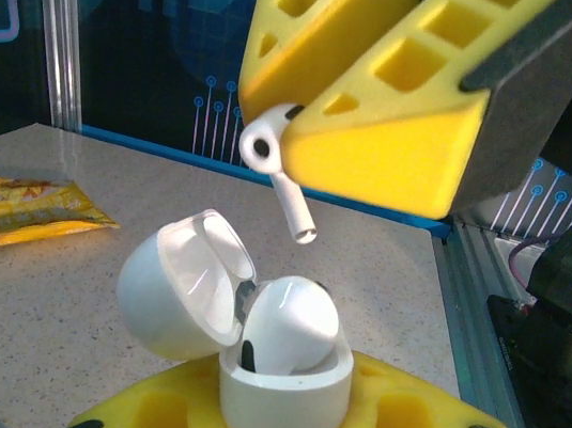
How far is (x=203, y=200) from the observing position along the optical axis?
600 millimetres

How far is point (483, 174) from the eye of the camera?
9.2cm

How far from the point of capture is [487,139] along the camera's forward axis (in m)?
0.081

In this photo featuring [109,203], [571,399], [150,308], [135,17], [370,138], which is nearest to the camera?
[150,308]

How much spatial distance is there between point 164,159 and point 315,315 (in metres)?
0.676

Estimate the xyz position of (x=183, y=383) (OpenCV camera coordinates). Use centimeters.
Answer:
(-1.8, 2.9, 7.0)

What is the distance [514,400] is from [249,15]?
60.9 cm

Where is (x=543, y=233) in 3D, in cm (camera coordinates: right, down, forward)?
(41.9, 3.2, 67.9)

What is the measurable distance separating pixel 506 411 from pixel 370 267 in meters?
0.215

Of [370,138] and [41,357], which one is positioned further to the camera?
[41,357]

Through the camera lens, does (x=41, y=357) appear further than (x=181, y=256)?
Yes

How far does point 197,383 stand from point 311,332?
0.078 feet

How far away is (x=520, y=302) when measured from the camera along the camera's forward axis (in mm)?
496

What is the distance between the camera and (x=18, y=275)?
15.45 inches

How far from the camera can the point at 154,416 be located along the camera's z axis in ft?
0.219

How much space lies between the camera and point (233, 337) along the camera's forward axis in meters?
0.064

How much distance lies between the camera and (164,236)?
66mm

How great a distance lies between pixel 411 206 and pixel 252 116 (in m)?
0.042

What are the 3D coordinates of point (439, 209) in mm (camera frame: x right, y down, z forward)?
(34, -1, 93)

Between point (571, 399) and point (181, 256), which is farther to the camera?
point (571, 399)

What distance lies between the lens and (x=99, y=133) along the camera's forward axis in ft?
2.547

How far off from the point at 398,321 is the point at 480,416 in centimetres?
40.0

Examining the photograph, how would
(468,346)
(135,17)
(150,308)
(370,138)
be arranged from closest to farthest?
(150,308)
(370,138)
(468,346)
(135,17)
